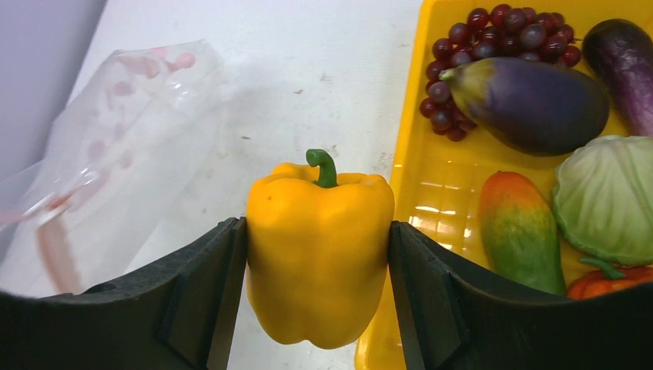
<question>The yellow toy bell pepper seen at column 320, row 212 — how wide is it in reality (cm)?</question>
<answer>5.7 centimeters.</answer>
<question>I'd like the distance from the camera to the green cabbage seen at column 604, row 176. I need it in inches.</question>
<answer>9.3 inches.</answer>
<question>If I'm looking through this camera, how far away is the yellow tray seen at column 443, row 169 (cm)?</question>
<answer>34.6 centimeters.</answer>
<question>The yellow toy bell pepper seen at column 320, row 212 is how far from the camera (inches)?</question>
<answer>5.0 inches.</answer>
